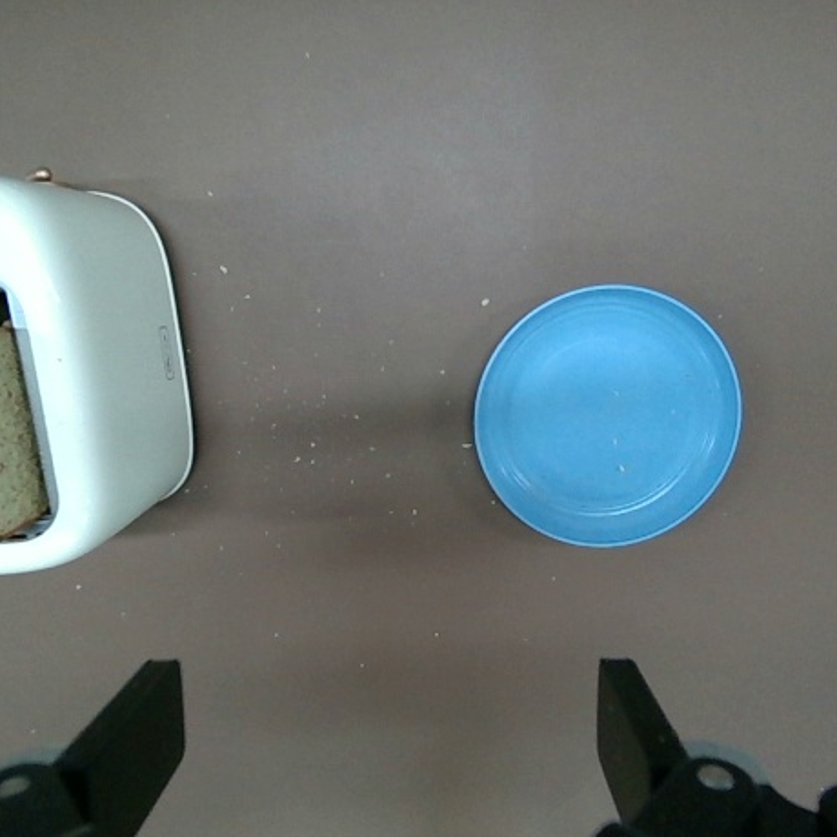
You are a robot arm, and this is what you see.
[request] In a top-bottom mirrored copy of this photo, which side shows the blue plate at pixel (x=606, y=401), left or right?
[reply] right
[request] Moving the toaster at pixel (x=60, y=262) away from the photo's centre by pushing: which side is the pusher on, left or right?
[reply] right
